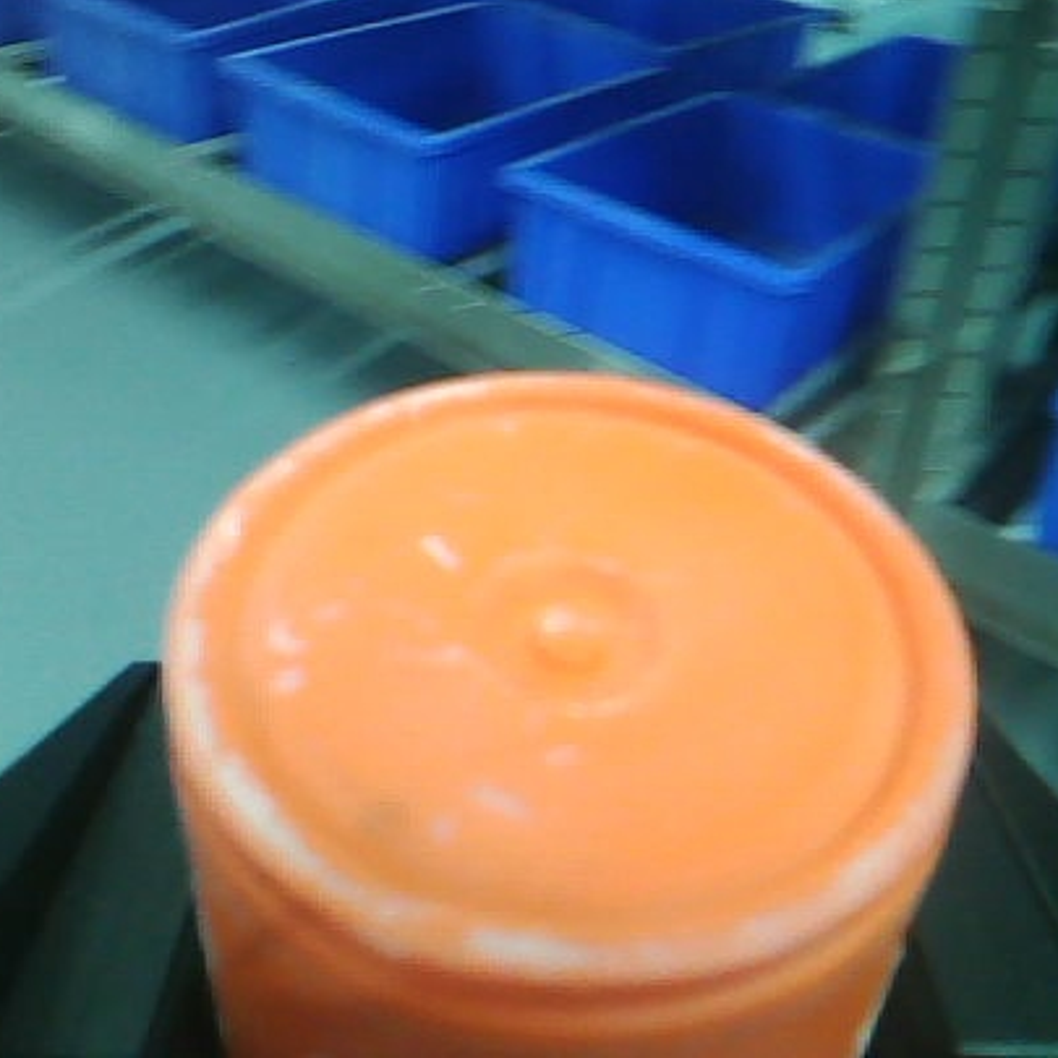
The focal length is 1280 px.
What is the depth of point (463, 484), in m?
0.095
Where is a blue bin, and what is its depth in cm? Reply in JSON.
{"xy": [730, 197], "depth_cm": 164.5}
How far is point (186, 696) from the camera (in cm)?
8.2
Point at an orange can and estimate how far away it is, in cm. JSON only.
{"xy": [573, 690], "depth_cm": 8.3}
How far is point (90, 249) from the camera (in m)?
2.109
